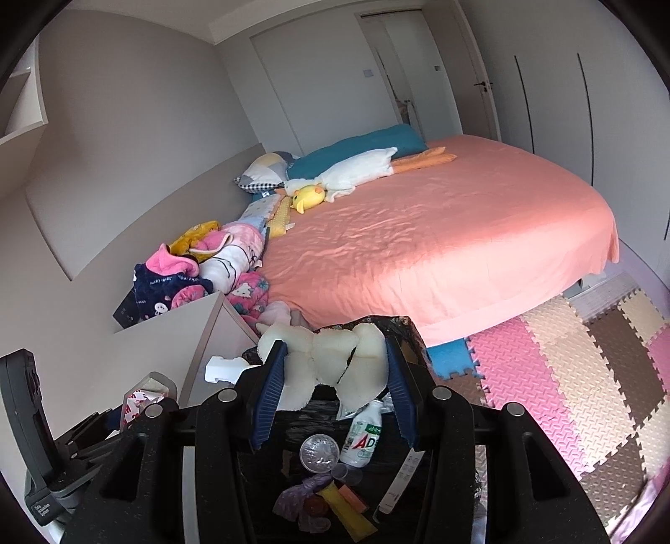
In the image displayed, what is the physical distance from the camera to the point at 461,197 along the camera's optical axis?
970 mm

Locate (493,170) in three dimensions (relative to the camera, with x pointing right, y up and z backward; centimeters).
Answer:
(81.2, 57.1, -104.7)

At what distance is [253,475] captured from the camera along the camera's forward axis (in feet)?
1.078

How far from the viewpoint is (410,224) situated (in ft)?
3.138

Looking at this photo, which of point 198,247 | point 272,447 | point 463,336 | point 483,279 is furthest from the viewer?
point 463,336

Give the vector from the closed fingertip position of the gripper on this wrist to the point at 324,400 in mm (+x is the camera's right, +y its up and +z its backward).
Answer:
(-24, -211, -367)

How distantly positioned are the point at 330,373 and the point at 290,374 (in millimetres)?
20

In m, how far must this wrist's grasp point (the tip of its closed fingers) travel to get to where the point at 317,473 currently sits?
0.416

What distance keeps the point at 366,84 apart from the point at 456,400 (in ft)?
10.075

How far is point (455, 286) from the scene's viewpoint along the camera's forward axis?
2.624 ft

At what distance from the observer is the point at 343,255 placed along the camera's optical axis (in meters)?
0.954

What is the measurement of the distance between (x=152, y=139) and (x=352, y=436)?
4.684ft

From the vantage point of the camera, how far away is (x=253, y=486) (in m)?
0.309

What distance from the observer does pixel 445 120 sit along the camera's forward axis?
3218 mm

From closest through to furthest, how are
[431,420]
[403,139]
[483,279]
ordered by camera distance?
[431,420], [483,279], [403,139]

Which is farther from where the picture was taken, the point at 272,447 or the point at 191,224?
the point at 191,224

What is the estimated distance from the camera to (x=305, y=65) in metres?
2.011

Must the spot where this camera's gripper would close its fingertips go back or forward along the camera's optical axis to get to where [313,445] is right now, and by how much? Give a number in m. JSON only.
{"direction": "forward", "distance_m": 0.299}

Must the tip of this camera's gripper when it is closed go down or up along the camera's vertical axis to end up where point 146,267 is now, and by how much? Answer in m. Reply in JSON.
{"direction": "up", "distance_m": 0.082}

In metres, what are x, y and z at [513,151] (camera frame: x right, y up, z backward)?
(1.096, 0.806, -1.153)

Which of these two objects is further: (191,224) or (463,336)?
(191,224)

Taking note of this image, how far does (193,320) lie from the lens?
0.424 m

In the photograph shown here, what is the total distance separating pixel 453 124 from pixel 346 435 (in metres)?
4.397

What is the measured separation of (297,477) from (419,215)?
0.975 m

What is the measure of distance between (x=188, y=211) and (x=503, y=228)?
4.537 feet

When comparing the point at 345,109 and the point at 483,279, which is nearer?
the point at 483,279

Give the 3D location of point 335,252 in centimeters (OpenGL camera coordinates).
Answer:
(-0.1, 11.5, -99.7)
